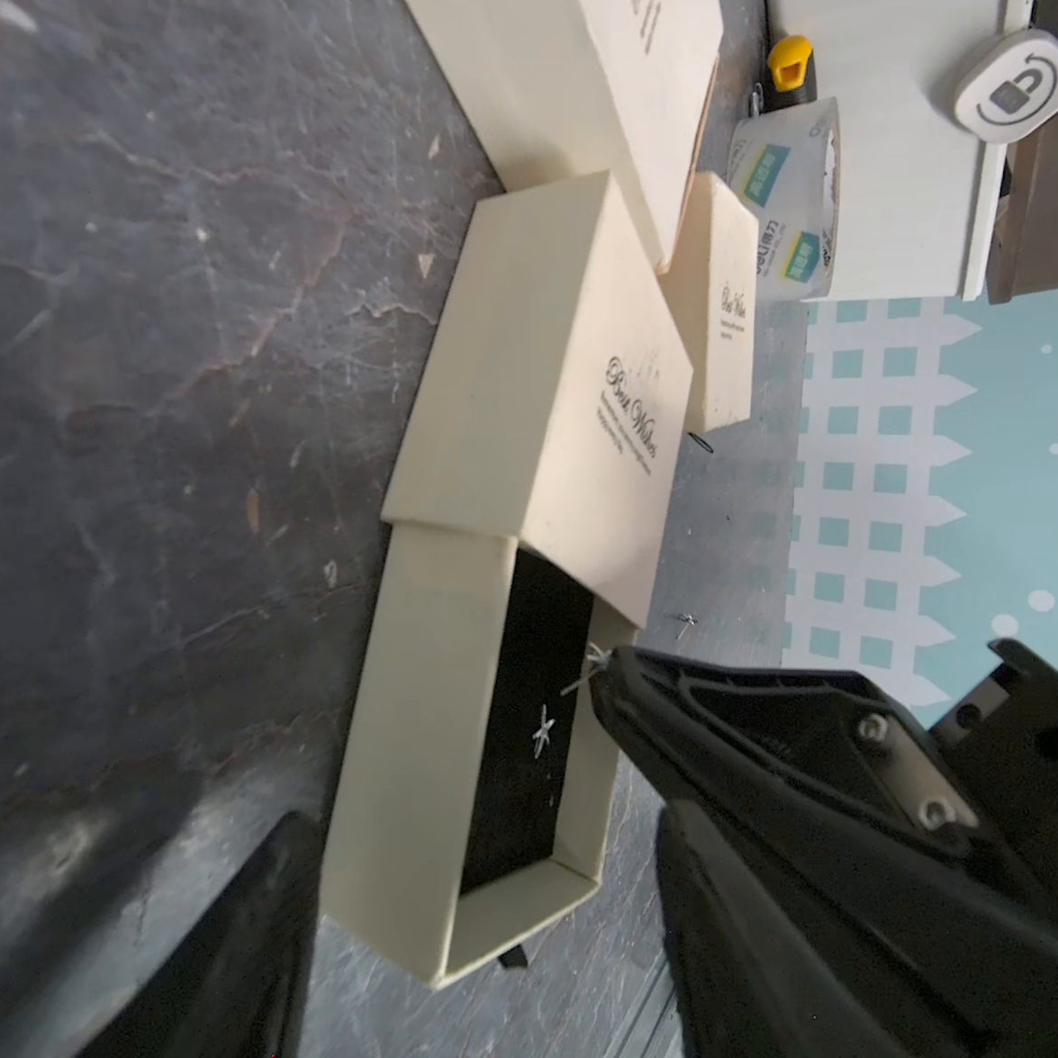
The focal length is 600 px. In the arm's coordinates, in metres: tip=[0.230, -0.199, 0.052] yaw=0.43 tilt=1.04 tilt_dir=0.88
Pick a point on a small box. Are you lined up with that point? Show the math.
Small box: at (708, 283)
Going straight down, the gripper lands at: (309, 770)
Offset right in the image ≈ 0.135 m
Offset up in the image ≈ 0.109 m
Image right, in the arm's axes = (cos(yaw), sin(yaw)) = (cos(0.43), sin(0.43)) = (0.909, 0.417)
Image up, in the arm's axes = (-sin(yaw), cos(yaw)) = (-0.417, 0.909)
Move = offset right × image right + offset up × image up = 0.135 × (0.909, 0.417) + 0.109 × (-0.417, 0.909) = (0.077, 0.155) m
Target = tip + move = (0.230, -0.199) + (0.077, 0.155) = (0.307, -0.044) m
Length of the move = √(0.077² + 0.155²) = 0.173 m
Lined up (within 0.02 m)? 0.173 ≥ 0.02, so no
